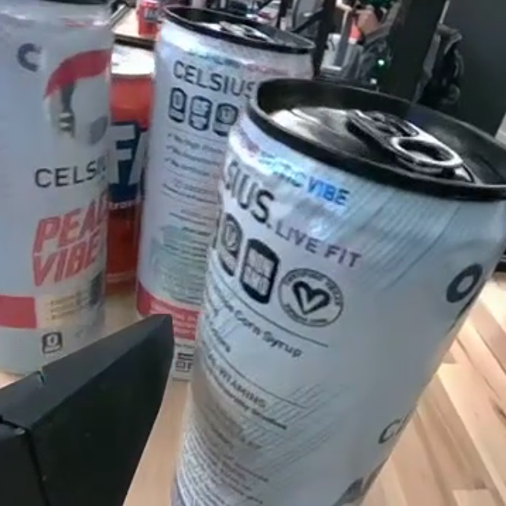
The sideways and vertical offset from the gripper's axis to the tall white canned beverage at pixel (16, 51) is 93mm left and 66mm up.
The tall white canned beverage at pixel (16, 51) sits 124mm from the gripper's fingertips.
